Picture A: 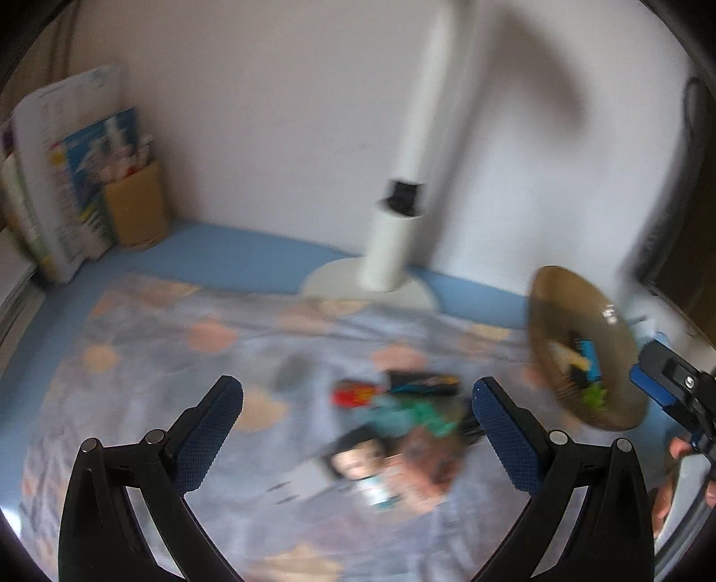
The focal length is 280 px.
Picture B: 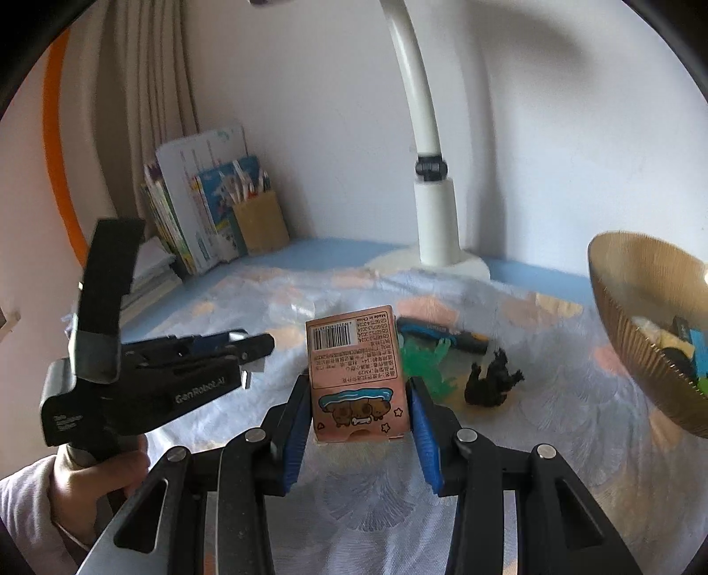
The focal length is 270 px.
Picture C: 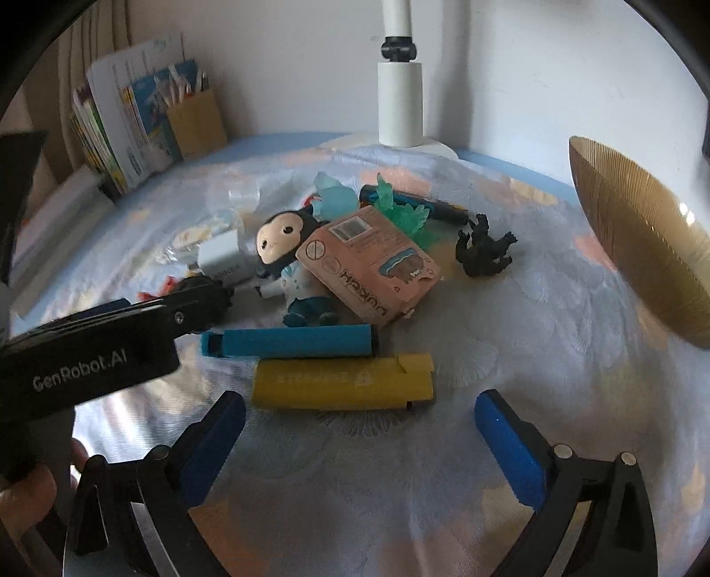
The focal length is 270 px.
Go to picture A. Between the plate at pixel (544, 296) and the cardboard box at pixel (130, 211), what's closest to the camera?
It's the cardboard box.
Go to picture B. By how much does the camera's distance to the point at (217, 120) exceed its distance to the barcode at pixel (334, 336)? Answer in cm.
About 42.9 centimetres further away.
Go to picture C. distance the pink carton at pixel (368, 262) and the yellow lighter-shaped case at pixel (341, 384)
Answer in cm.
Around 5.6 centimetres, point to point.
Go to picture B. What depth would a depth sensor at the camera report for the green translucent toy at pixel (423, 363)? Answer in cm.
Its depth is about 18.9 centimetres.
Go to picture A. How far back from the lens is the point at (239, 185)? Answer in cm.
Roughly 35.5 centimetres.
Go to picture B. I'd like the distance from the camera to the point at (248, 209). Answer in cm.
That's 50.0 centimetres.
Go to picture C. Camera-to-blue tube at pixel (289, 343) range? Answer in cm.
About 11.5 centimetres.
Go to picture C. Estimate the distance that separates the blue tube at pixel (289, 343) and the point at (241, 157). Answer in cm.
approx 36.8 centimetres
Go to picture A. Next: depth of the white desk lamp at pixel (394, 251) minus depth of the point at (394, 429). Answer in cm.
Estimated 9.7 centimetres.
